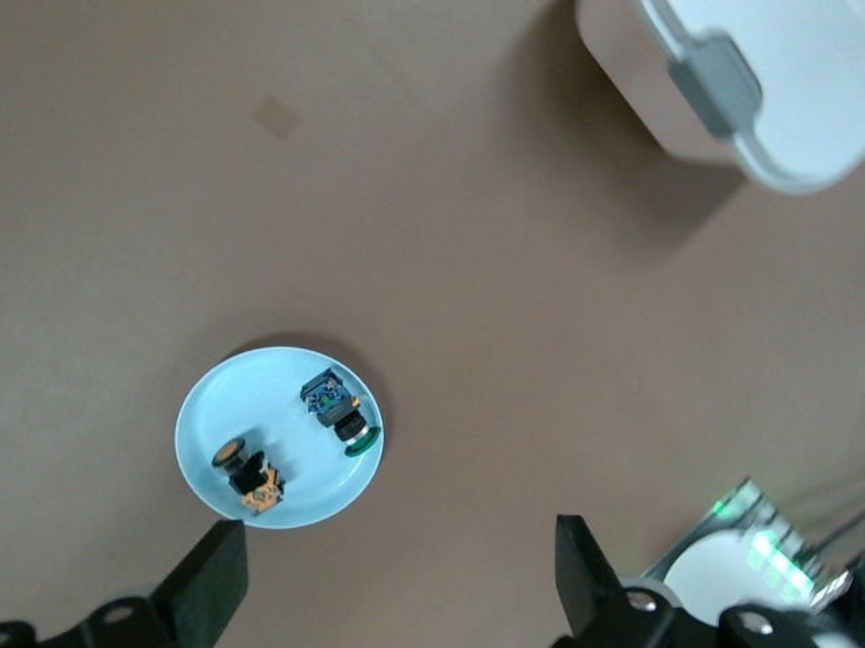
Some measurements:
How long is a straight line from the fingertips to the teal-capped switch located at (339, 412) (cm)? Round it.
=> 31 centimeters.
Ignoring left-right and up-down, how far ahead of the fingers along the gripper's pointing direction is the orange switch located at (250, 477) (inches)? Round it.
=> 12 inches.
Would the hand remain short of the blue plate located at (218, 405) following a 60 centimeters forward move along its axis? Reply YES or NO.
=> NO.
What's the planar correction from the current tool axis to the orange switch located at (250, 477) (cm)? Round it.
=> Left by 16 centimeters, then down by 10 centimeters.
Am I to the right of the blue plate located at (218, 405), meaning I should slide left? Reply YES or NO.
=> YES.
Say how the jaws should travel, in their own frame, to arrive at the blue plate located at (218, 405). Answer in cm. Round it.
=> Left by 19 centimeters, then down by 3 centimeters, then forward by 31 centimeters.
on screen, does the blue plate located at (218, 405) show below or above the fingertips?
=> Above.
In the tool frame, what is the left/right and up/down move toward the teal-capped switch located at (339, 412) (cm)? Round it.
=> Left by 8 centimeters, then down by 4 centimeters.
